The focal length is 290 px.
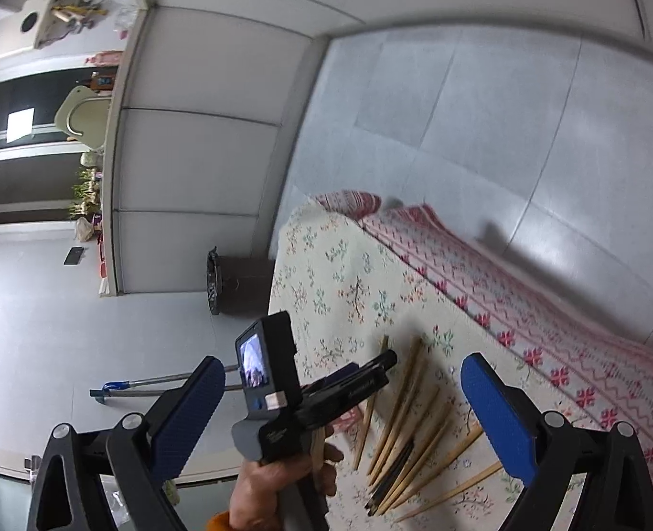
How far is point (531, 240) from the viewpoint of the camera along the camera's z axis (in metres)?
0.405

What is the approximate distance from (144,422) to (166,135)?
1134 millimetres

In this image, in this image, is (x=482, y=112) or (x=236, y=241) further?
(x=236, y=241)

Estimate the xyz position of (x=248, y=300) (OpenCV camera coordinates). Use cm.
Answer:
(-32.4, 14.2, 118.9)

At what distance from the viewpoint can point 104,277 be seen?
43.50 inches

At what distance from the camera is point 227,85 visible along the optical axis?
0.906 m

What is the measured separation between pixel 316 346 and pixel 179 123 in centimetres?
96.1

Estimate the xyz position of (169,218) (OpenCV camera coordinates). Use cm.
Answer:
(-65.2, -19.8, 108.6)

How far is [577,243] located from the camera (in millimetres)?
331

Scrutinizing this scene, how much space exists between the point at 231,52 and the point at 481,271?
110.2 cm

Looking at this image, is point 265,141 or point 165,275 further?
point 165,275

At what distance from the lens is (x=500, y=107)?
0.428 metres

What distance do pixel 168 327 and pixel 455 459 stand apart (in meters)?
1.153

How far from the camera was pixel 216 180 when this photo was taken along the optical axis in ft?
3.617

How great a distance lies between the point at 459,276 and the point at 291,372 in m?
0.179

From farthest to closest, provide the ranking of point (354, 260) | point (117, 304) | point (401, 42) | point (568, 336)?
point (117, 304), point (401, 42), point (354, 260), point (568, 336)

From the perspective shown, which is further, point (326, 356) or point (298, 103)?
point (298, 103)

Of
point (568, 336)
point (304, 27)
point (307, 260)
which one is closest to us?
point (568, 336)

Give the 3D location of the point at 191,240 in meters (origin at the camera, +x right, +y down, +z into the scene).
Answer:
(-0.590, -0.110, 1.185)

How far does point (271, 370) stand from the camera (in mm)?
220

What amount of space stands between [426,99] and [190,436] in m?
0.733

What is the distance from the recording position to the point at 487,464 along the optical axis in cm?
19.9

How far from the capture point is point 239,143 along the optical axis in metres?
1.063
